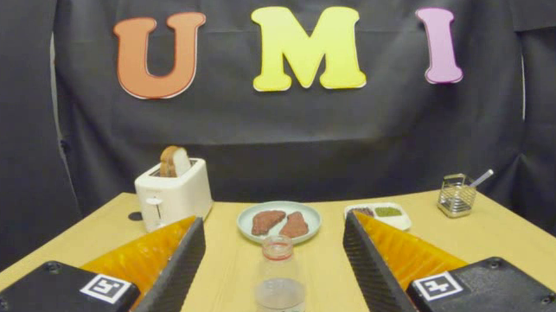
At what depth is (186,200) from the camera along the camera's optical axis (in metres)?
0.584

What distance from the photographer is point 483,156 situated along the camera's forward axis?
35.48 inches

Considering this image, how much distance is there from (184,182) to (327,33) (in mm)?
634

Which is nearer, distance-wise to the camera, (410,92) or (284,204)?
(284,204)

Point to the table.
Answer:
(514,249)

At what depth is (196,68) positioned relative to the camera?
775mm

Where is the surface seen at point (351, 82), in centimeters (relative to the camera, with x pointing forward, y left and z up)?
(80.6, -22.3, 24.8)

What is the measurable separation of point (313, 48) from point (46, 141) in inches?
37.90

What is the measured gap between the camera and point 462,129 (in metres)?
0.870

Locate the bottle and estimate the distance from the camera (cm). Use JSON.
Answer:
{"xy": [279, 292], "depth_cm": 27.1}

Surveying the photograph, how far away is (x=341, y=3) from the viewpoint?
757mm

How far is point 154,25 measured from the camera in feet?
2.426

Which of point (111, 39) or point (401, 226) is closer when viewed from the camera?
point (401, 226)

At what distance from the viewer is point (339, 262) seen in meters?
0.520

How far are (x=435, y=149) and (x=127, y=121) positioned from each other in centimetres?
102.5

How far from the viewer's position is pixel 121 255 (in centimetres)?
9.9

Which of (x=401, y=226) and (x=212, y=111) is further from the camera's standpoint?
(x=212, y=111)

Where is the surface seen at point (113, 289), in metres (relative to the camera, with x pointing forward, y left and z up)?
(0.069, 0.050, -0.051)

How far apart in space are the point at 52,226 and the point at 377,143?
3.800 ft
